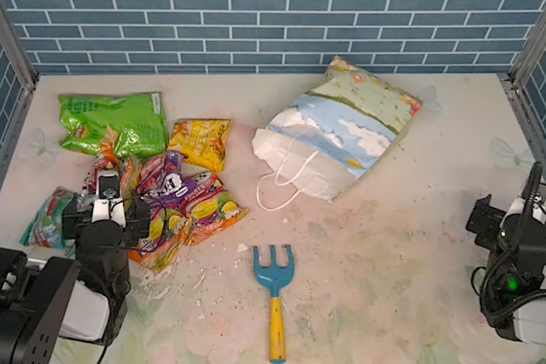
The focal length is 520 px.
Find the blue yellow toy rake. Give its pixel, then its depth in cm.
(275, 277), 89.6 cm
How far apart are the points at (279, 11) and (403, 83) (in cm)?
35.2
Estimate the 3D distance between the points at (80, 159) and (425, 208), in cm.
71.4
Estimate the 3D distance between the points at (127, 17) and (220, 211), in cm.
49.6
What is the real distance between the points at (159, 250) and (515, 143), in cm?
79.1
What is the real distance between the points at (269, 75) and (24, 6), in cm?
57.6
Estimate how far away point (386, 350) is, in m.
0.84
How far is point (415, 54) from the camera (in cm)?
124.1
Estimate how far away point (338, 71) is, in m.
1.08
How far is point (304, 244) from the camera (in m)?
0.96
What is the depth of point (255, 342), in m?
0.85
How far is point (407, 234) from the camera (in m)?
0.98
